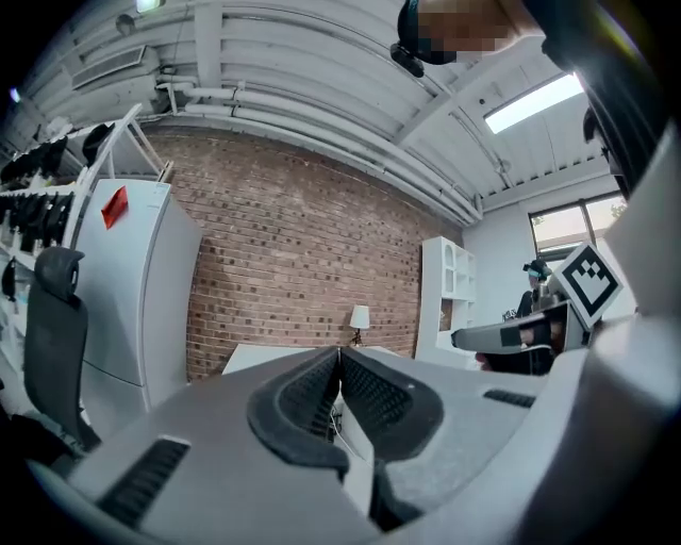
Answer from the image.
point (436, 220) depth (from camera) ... 2088 mm
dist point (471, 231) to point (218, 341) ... 3571 mm
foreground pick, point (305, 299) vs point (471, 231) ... point (305, 299)
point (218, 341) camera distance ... 902 mm
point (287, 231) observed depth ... 1190 mm
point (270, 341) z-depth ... 1060 mm
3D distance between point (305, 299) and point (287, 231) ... 547 mm
